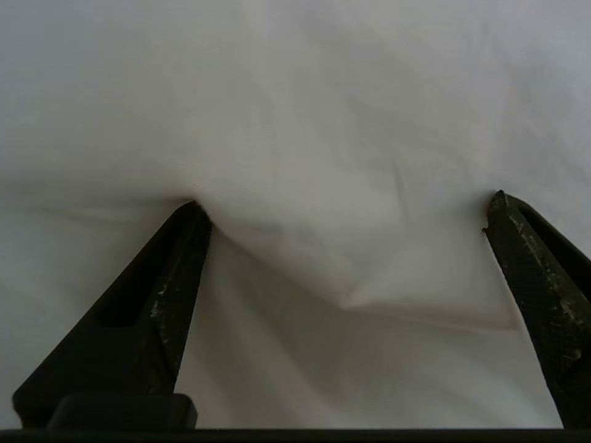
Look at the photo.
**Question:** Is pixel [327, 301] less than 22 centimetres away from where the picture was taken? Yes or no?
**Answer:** Yes.

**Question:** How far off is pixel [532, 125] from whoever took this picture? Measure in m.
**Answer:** Looks like 0.126 metres.

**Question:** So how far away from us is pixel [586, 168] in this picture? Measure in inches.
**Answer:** 5.0 inches or so.

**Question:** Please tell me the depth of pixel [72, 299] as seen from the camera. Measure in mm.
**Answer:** Approximately 117 millimetres.

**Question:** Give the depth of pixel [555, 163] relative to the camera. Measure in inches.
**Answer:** The camera is 5.0 inches from pixel [555, 163].

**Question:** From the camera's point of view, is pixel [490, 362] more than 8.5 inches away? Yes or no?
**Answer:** No.

